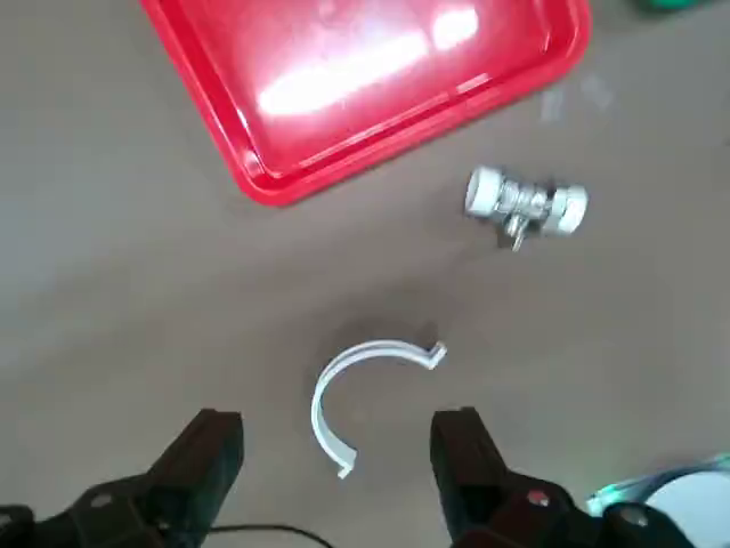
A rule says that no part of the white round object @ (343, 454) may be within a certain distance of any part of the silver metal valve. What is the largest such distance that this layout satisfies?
0.121 m.

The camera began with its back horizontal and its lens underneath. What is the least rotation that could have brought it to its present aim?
17°.

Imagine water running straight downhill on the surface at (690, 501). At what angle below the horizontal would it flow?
1°.

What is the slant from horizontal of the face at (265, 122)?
1°.

